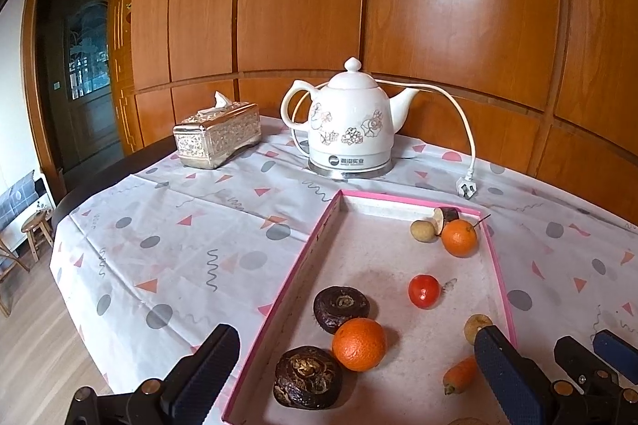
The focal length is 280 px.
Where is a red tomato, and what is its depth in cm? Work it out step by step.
Pixel: (424, 291)
Opposite edges: (412, 302), (436, 279)
Apparent size = √((436 - 412)² + (302 - 279)²) = 33 px
Real size ≈ 2.9 cm
Depth = focal length · real size / apparent size = 280 · 2.9 / 33 = 24.6 cm
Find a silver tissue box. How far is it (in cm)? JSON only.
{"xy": [217, 137], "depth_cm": 46.4}
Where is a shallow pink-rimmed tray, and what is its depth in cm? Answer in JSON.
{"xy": [328, 263], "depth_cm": 28.4}
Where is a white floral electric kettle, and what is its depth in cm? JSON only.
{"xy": [350, 125], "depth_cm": 39.7}
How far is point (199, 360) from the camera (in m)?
0.076
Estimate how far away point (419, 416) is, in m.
0.164
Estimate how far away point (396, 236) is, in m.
0.326
